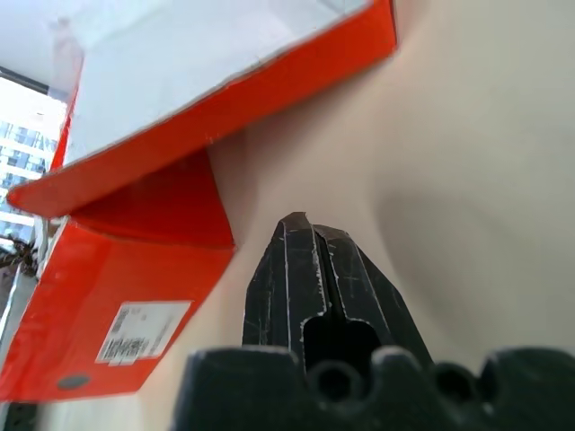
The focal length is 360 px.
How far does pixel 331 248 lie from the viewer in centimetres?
7.4

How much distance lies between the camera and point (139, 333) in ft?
0.658

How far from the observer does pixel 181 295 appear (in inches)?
7.56

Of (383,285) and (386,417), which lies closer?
(386,417)

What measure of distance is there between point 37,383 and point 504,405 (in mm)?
225

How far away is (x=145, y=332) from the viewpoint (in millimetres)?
202

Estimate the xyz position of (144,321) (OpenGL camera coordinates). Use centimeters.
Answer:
(-7.8, -5.9, -19.6)

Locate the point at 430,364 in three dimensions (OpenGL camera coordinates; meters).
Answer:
(0.024, -0.024, -0.057)

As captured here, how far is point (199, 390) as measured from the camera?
4.5 centimetres

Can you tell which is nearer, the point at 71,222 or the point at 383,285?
the point at 383,285

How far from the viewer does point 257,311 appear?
0.212 feet

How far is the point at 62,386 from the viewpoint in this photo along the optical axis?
199mm

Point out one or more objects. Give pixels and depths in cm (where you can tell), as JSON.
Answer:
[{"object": "lid", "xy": [225, 73]}, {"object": "box", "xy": [109, 287], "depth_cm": 17.1}]

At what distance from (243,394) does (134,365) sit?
0.203 metres

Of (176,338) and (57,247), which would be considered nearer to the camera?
(57,247)

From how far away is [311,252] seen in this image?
0.071 meters

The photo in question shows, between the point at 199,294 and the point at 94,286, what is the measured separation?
5.4 cm

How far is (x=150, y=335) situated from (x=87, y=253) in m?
0.076
